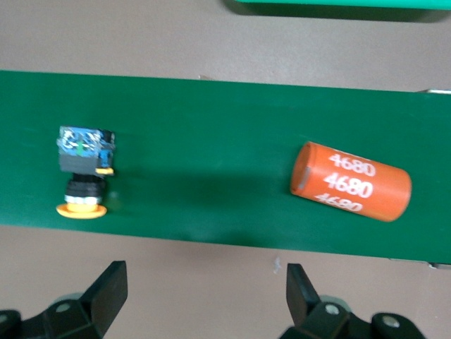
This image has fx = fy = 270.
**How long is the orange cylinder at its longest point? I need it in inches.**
roughly 3.7 inches

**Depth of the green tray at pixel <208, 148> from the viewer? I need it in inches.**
roughly 9.6 inches

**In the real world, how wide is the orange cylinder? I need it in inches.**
roughly 1.8 inches

